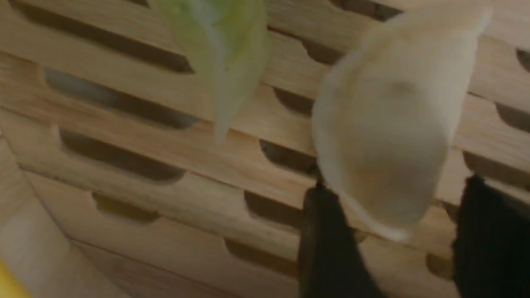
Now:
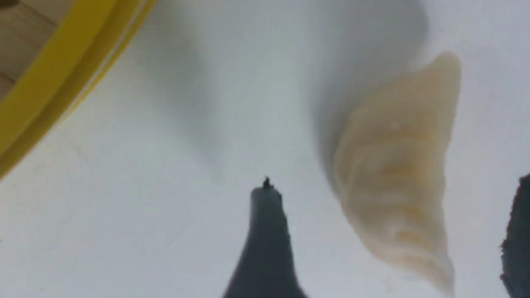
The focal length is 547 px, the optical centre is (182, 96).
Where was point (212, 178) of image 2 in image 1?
out of view
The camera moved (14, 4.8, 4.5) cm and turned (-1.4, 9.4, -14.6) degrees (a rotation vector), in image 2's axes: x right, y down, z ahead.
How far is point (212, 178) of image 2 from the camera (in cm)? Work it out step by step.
In image 1: out of view, so can't triangulate
Estimated depth: about 14.4 cm
